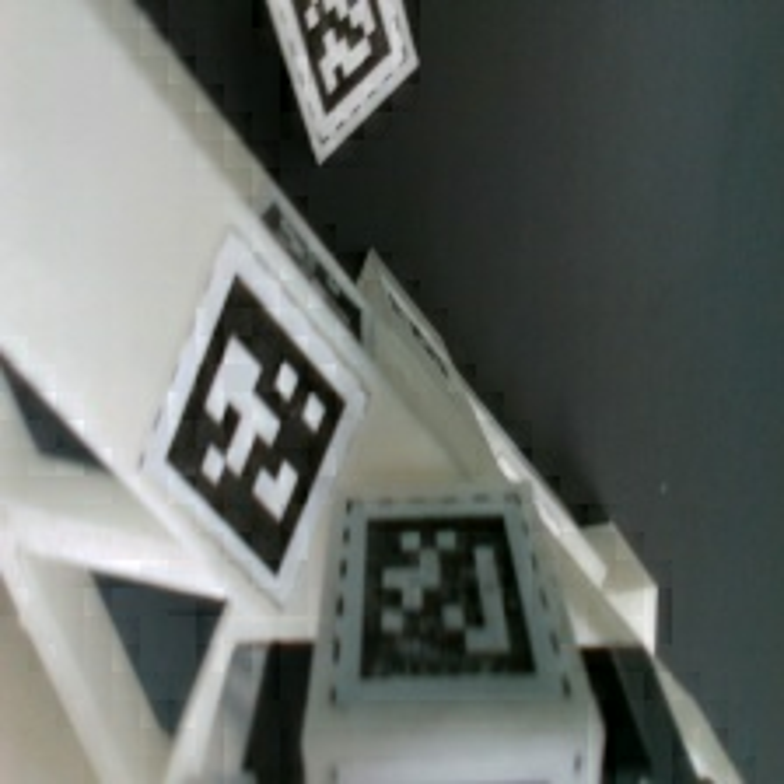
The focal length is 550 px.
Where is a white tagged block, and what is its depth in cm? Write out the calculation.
Pixel: (344, 57)
Edges: (295, 81), (412, 45)
Apparent span = sqrt((412 - 295)**2 + (81 - 45)**2) = 122 px
True span ~ 3.1 cm
Distance = focal length * true span / apparent span = 550 * 3.1 / 122 = 14.0 cm
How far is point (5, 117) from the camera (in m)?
0.088
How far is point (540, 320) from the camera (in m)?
0.192
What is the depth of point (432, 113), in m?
0.179
